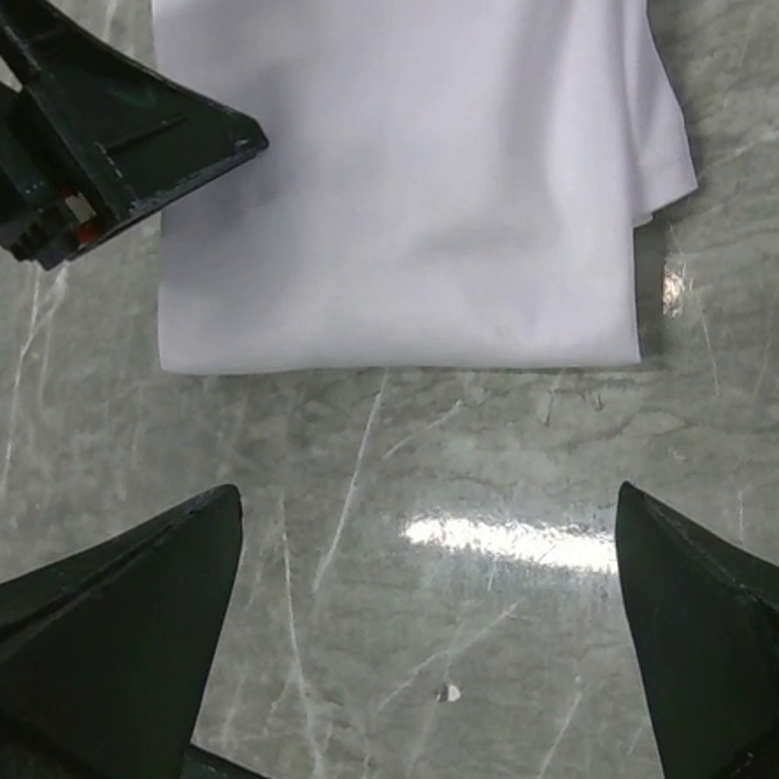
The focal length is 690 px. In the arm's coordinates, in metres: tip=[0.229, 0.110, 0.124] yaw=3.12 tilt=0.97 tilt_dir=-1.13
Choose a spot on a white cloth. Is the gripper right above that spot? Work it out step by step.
White cloth: at (472, 153)
Spot straight below the gripper: (613, 459)
Offset right in the picture ~ -0.042 m
Offset up in the picture ~ 0.107 m
Picture right, in the arm's axes = (cos(yaw), sin(yaw)) = (cos(3.12), sin(3.12)) = (-1.000, 0.022)
Picture up, in the arm's axes = (-sin(yaw), cos(yaw)) = (-0.022, -1.000)
Move = offset right * picture right + offset up * picture up = -0.042 * (-1.000, 0.022) + 0.107 * (-0.022, -1.000) = (0.040, -0.108) m
Goal = tip + move = (0.229, 0.110) + (0.040, -0.108) = (0.269, 0.002) m
Distance to move = sqrt(0.040**2 + (-0.108)**2) = 0.115 m
Lined up (within 0.02 m)? 0.115 >= 0.02, so no
